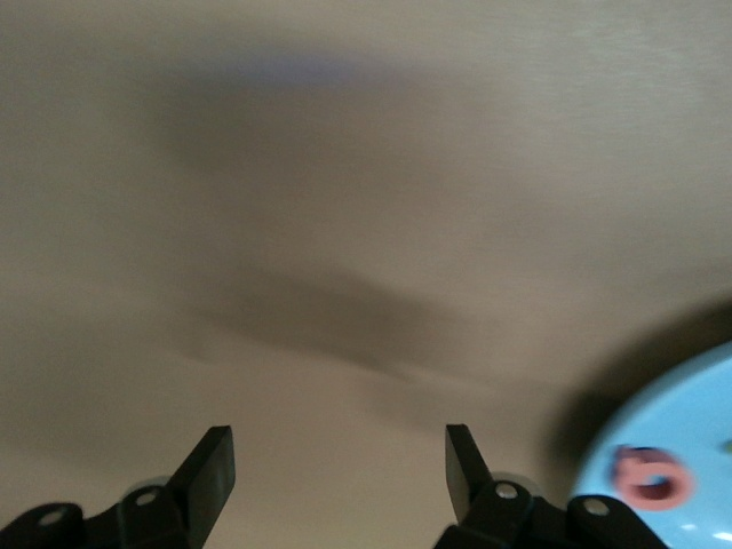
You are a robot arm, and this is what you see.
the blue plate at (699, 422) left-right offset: right 15.5 cm
